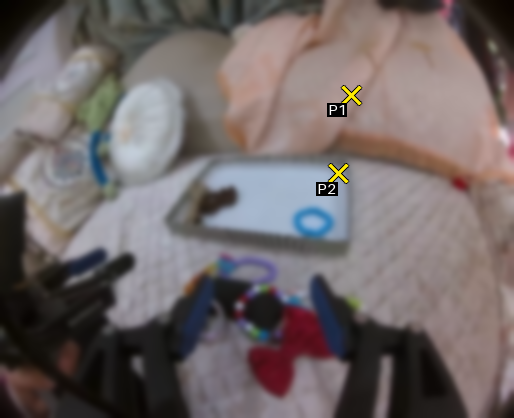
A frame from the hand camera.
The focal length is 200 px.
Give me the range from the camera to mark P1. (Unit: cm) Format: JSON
{"result_cm": 34}
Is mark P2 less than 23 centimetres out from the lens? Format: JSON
{"result": false}
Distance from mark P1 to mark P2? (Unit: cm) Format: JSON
{"result_cm": 18}
